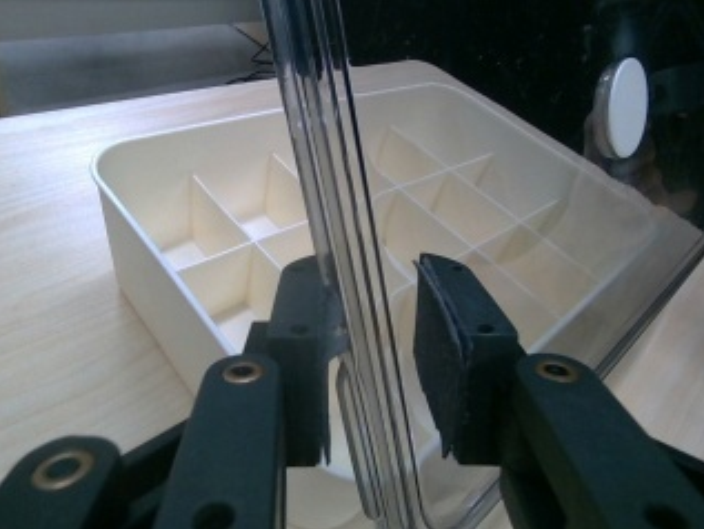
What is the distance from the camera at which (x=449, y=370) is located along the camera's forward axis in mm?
80

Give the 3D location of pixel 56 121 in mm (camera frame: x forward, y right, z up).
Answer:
(344, -221, 107)

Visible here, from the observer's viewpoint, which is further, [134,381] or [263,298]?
[263,298]

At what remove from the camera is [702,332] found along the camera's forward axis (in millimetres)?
385

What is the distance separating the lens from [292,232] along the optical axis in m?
0.263

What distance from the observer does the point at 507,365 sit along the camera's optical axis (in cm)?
7.6

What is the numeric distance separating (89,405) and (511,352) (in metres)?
0.204

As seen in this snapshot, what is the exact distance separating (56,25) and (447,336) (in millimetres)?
1552

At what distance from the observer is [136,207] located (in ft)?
0.829

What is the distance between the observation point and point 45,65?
1516mm

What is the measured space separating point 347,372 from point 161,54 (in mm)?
2017

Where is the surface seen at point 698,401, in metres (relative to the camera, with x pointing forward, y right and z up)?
(0.328, 0.228, -0.090)

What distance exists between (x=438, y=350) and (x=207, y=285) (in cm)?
17.7

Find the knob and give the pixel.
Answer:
[622,105]

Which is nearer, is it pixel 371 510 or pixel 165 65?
pixel 371 510

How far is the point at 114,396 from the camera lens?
0.217m

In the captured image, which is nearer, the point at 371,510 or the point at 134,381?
the point at 371,510

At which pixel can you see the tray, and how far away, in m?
(132, 221), 0.196 m

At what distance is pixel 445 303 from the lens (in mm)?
87
